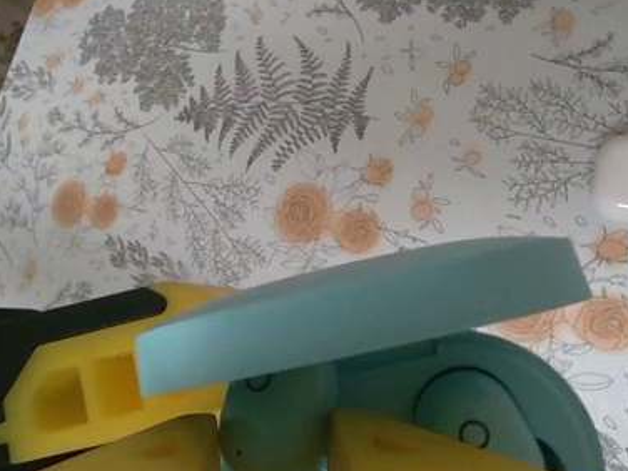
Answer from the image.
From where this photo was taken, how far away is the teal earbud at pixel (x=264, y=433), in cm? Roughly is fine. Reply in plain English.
Maybe 9cm.
